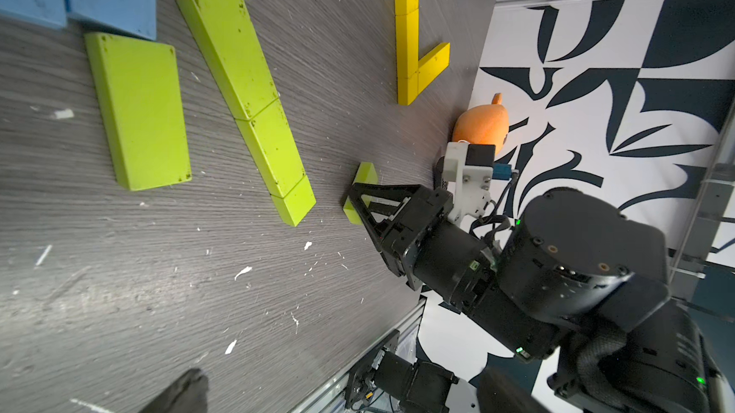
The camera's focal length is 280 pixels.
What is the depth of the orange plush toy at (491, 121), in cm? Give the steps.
True size ≈ 8.6 cm
Opposite edges: (463, 113), (508, 127)
Apparent size = √((508 − 463)² + (127 − 113)²) = 47 px
Depth = focal length × true size ÷ apparent size = 280 × 8.6 ÷ 47 = 51.2 cm
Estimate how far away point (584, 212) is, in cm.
15.2
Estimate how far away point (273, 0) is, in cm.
18.1
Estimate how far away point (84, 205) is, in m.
0.13
